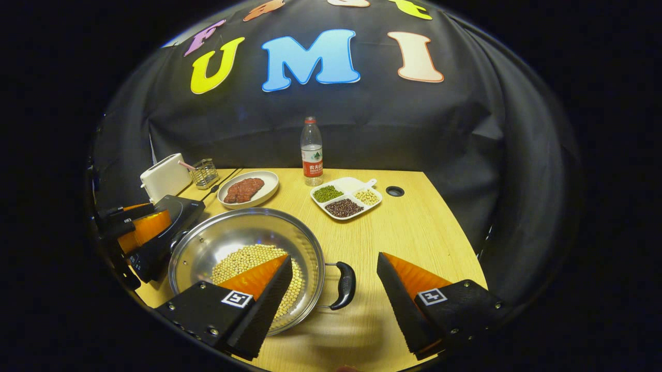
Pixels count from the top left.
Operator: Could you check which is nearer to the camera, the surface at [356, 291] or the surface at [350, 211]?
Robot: the surface at [356, 291]
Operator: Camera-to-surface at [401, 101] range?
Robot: 42.6 centimeters
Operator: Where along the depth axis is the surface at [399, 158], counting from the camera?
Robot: 54.1 centimeters
